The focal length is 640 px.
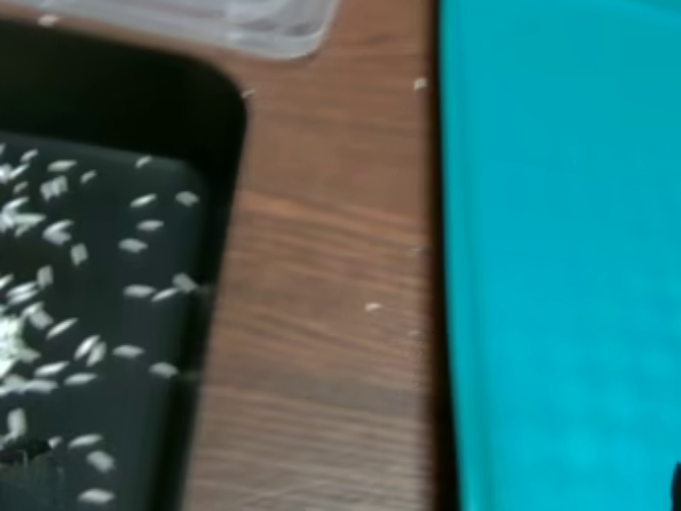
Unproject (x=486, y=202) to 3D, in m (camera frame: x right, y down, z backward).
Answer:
(0.059, -0.021, -0.256)

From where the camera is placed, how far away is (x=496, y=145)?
0.916 ft

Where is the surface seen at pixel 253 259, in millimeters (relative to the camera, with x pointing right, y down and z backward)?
(-29, 1, -219)

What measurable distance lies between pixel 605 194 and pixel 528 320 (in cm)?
8.6

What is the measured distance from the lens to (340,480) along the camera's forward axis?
0.179 meters

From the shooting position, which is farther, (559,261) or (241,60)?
(241,60)

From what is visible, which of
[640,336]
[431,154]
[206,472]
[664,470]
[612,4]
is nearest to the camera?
[206,472]

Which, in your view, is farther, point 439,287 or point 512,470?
point 439,287

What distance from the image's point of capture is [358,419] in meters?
0.191

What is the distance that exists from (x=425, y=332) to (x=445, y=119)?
0.318 feet

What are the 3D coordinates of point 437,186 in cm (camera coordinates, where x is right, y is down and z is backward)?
(4.0, -2.8, -25.9)

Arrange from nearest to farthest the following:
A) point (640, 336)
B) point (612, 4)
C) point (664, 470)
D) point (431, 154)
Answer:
1. point (664, 470)
2. point (640, 336)
3. point (431, 154)
4. point (612, 4)

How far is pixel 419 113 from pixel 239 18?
0.090 metres

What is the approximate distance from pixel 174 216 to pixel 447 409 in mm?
110

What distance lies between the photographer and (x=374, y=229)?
0.238m

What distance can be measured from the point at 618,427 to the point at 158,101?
0.185 m

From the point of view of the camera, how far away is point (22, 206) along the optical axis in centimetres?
20.8

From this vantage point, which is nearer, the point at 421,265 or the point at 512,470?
the point at 512,470

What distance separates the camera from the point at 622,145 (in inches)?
11.76

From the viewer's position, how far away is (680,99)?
0.334m

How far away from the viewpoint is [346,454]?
18.4 centimetres

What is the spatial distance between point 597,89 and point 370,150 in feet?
0.462

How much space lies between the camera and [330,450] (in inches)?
7.23
